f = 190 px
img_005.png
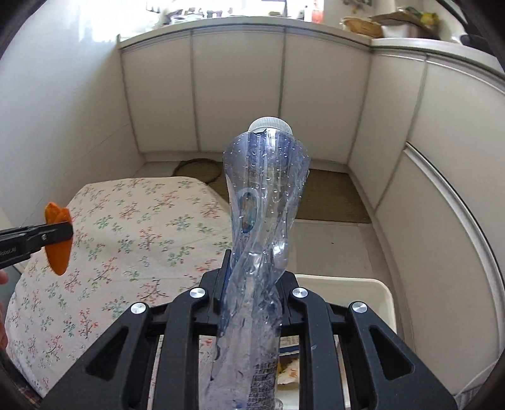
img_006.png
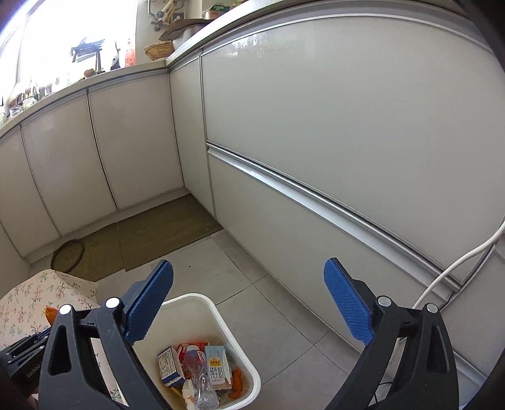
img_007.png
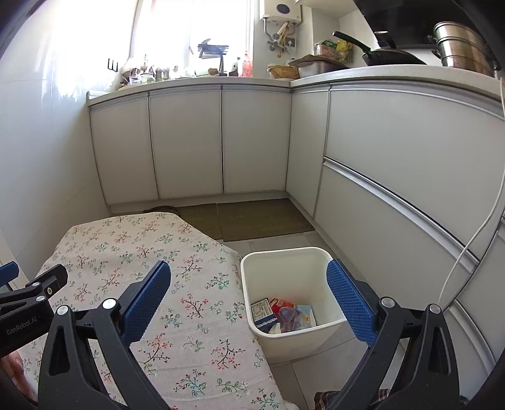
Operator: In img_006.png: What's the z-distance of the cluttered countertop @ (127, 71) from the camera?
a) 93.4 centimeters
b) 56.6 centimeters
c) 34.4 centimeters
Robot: b)
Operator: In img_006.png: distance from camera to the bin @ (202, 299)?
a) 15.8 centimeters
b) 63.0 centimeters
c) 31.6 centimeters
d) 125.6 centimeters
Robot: c)
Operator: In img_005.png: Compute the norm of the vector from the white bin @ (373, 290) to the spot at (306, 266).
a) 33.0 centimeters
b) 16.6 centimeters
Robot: a)
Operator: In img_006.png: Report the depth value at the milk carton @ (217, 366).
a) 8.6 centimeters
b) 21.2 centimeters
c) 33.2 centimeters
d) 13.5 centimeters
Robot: c)
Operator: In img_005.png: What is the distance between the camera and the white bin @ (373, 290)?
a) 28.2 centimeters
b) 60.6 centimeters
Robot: a)
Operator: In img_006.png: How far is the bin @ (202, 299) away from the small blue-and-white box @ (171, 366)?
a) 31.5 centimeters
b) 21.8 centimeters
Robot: b)
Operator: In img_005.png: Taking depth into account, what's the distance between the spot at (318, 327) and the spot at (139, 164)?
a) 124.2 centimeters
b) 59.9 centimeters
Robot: a)
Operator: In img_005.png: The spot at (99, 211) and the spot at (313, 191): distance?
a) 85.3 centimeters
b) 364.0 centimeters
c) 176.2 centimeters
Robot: a)
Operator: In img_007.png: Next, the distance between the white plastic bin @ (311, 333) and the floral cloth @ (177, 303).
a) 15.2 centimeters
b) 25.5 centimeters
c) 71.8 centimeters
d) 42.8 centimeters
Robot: b)
